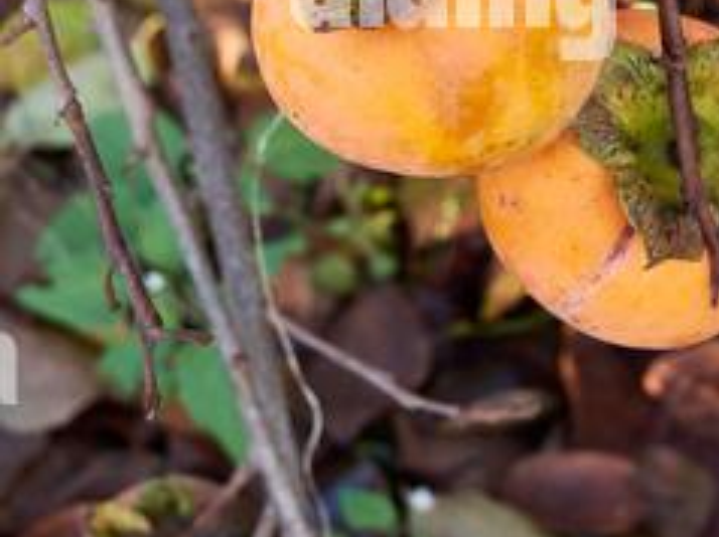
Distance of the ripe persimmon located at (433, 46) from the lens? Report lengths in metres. From where the picture was taken, the ripe persimmon located at (433, 46) is about 0.518 m away.
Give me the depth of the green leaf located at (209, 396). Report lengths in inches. The green leaf located at (209, 396) has a depth from the camera of 32.8 in.
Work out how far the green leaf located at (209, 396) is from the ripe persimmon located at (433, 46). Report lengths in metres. The direct distance between the green leaf located at (209, 396) and the ripe persimmon located at (433, 46) works out to 0.341 m.
